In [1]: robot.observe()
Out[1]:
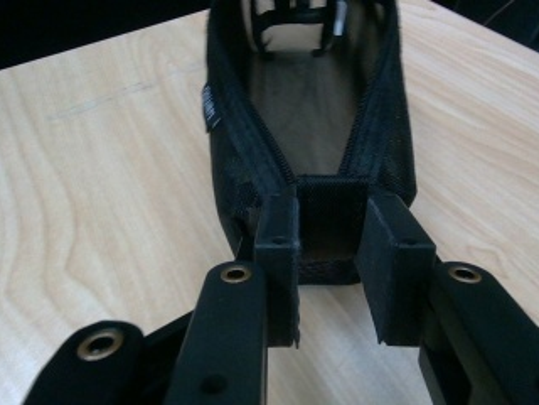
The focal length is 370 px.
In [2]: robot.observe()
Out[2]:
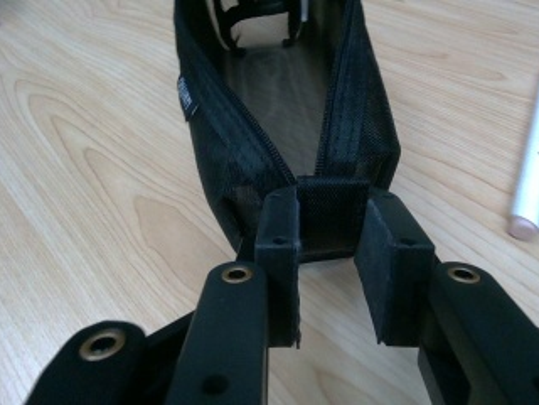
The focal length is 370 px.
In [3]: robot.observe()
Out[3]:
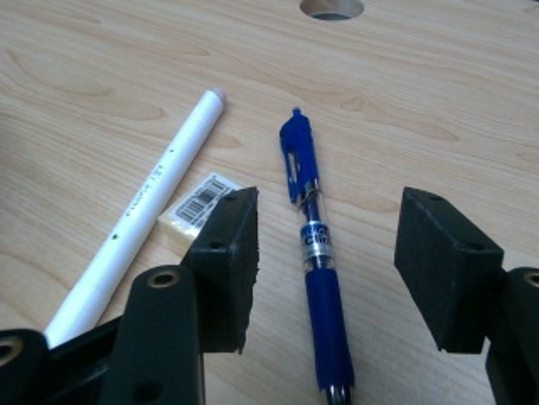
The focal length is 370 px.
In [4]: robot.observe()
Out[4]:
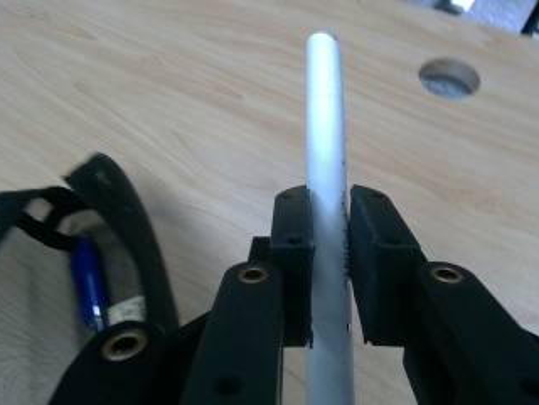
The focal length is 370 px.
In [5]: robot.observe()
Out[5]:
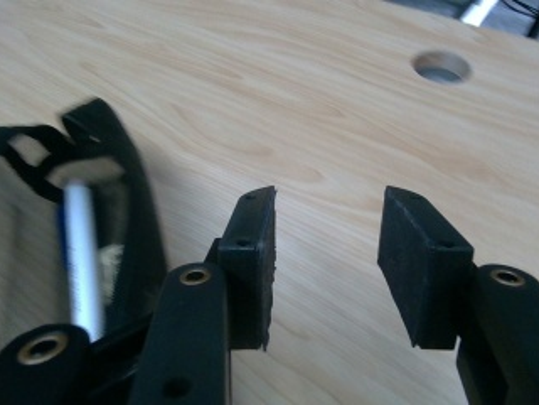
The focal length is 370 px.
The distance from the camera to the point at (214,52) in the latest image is 343 millimeters.
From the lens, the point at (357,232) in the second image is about 102 millimeters away.
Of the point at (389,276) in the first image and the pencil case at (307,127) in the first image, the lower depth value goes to the point at (389,276) in the first image.
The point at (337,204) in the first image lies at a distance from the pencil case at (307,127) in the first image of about 133 millimeters.
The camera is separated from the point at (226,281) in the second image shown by 71 millimeters.
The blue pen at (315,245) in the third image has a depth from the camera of 135 millimeters.
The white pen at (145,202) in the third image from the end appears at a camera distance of 151 millimeters.
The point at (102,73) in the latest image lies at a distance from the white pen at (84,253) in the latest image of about 199 millimeters.
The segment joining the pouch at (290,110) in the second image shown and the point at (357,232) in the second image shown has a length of 142 millimeters.
